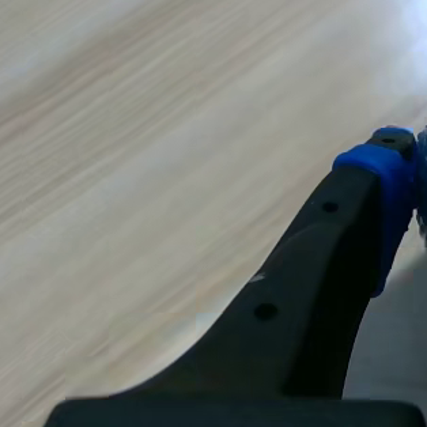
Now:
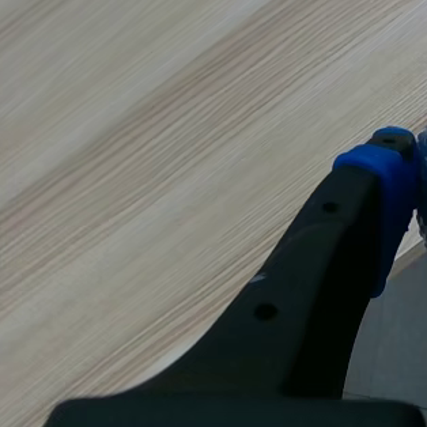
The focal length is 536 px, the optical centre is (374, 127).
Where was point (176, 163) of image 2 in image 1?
[172, 99]
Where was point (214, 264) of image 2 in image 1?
[241, 220]
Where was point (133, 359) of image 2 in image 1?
[138, 345]
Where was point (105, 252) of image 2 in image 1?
[80, 211]
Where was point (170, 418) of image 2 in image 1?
on the gripper
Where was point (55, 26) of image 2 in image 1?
out of view
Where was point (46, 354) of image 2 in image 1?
[4, 347]
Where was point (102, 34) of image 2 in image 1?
out of view
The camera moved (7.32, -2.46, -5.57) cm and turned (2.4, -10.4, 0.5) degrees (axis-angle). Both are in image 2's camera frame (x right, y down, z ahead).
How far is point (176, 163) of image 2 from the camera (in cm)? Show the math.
Same point in image 1: (172, 99)
Lens distortion: small
Without the rotation = (172, 99) rotated by (-2.4, 10.4, -0.5) degrees = (277, 124)
Disparity in x = 277 - 176 = 101 px
Pixels from centre = 277 - 374 = -97 px
Depth = (focal length * move right - pixels from centre * move ahead) / disparity = (536 * 7.32 - (-97) * (-5.57)) / 101 = (3923.52 - 540.29) / 101 = 3383.23 / 101 = 33.5 cm
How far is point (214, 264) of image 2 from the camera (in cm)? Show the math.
Same point in image 1: (241, 220)
Lens distortion: small
Without the rotation = (241, 220) rotated by (-2.4, 10.4, -0.5) degrees = (341, 241)
Disparity in x = 341 - 214 = 127 px
Pixels from centre = 341 - 374 = -33 px
Depth = (focal length * move right - pixels from centre * move ahead) / disparity = (536 * 7.32 - (-33) * (-5.57)) / 127 = (3923.52 - 183.81) / 127 = 3739.71 / 127 = 29.4 cm
